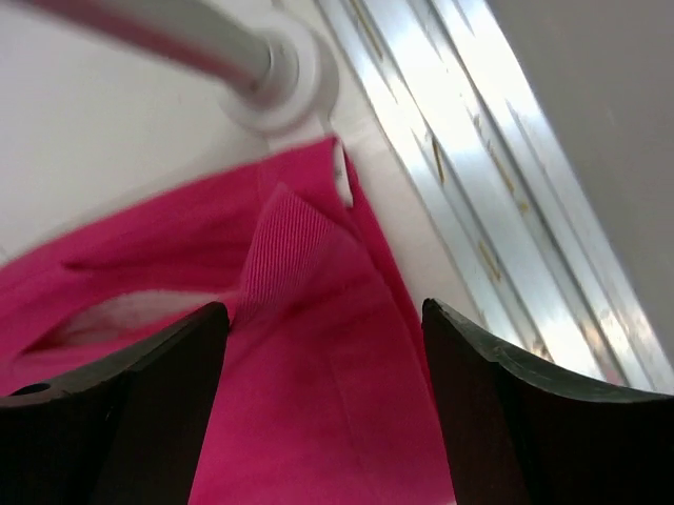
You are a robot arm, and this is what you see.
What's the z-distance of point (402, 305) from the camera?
~21.0 cm

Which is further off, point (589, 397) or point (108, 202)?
point (108, 202)

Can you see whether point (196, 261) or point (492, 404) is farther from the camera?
point (196, 261)

